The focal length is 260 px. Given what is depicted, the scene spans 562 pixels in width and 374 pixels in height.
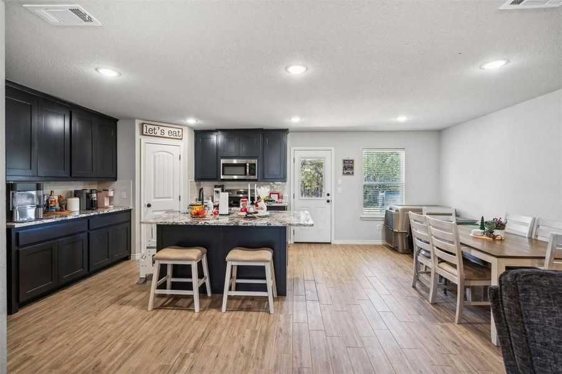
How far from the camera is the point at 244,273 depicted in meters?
3.13

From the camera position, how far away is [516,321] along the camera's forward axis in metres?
0.94

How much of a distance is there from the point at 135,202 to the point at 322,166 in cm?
366

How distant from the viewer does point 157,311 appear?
2.71 metres

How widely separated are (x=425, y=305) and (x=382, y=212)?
2.98 metres

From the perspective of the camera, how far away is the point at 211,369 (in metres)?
1.87

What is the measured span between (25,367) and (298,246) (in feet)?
13.8

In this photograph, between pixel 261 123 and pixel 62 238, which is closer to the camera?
pixel 62 238

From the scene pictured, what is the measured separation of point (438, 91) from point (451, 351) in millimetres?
2639

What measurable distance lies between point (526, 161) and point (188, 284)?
454cm

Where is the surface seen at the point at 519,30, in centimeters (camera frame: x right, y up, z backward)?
(165, 108, -183)

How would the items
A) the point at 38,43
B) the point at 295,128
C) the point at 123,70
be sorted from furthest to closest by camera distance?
the point at 295,128 → the point at 123,70 → the point at 38,43

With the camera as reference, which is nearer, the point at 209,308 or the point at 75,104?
the point at 209,308

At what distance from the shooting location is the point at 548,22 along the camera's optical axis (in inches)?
68.7

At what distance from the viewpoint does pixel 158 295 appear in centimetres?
308

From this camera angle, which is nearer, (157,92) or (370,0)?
(370,0)

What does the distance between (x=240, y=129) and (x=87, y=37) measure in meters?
3.50

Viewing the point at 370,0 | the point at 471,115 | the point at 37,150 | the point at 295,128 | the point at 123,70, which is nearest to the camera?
the point at 370,0

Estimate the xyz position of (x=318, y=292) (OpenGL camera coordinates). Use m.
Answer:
(0.45, -1.28, -3.21)

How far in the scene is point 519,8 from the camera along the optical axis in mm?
1596

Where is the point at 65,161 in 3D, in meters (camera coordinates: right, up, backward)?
(-2.90, 0.34, -3.57)

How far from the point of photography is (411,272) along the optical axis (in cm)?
394

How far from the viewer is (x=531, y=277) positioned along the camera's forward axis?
0.95 meters
